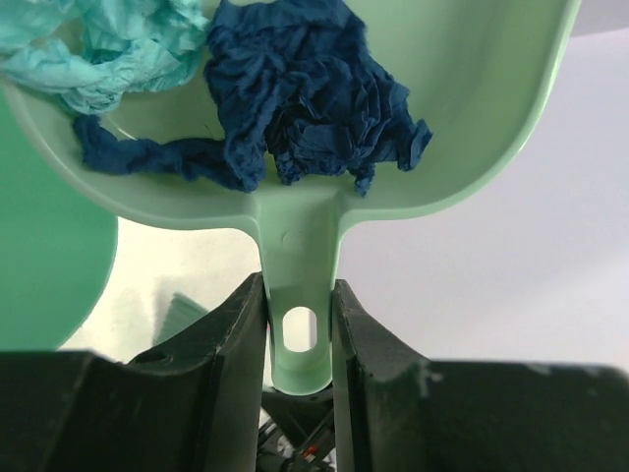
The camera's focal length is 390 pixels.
**Question:** Could you estimate how far the mint-green dustpan at 471,118 is from the camera?
**Answer:** Close to 12.1 centimeters.

**Question:** Please report the distance between the lens and pixel 178,130.
**Answer:** 12.7 centimeters from the camera.

**Question:** 20 centimeters: is pixel 230,222 farther than that from the camera? (yes/no)
**Answer:** No.

**Question:** Can you tell how far pixel 291,436 is from the camera?
**Answer:** Depth: 44.7 centimeters.

**Question:** Does pixel 624,206 or pixel 288,241 sit farther from the camera?
**Answer:** Pixel 624,206, I'd say.

**Question:** Using depth, how far is the mint-green dustpan at 471,118 from pixel 230,222?
**Answer:** Best guess: 8.2 centimeters.

**Question:** Can you tell how far pixel 504,137 is from the camera?
**Answer:** Estimated at 11.1 centimeters.

**Question:** Would pixel 207,57 be more than 6.8 centimeters from the camera in this shot? (yes/no)
**Answer:** Yes.

